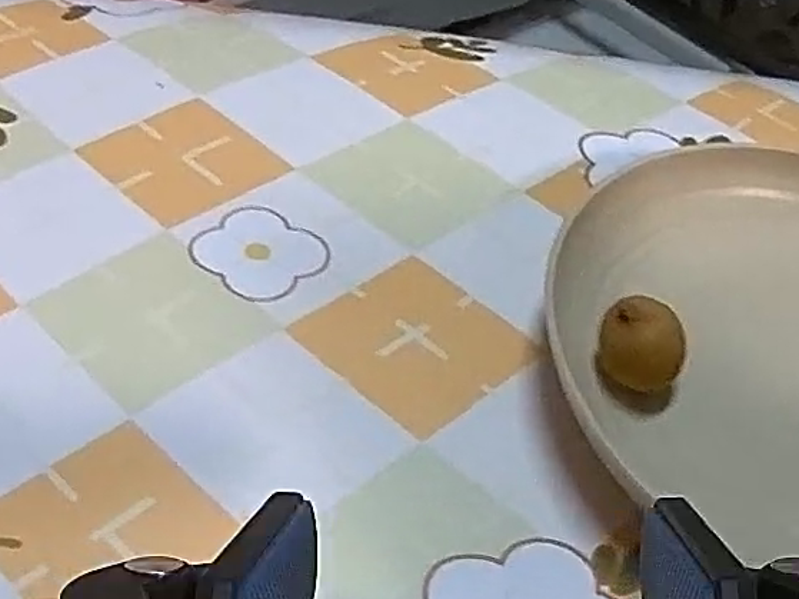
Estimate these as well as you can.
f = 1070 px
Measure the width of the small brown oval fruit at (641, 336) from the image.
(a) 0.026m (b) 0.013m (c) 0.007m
(a) 0.026m
